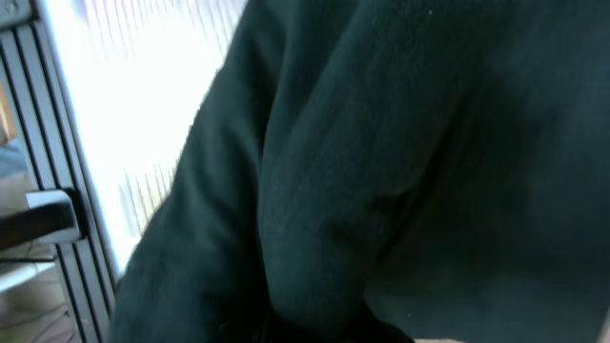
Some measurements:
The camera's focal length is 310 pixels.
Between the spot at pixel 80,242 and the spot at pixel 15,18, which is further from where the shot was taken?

the spot at pixel 80,242

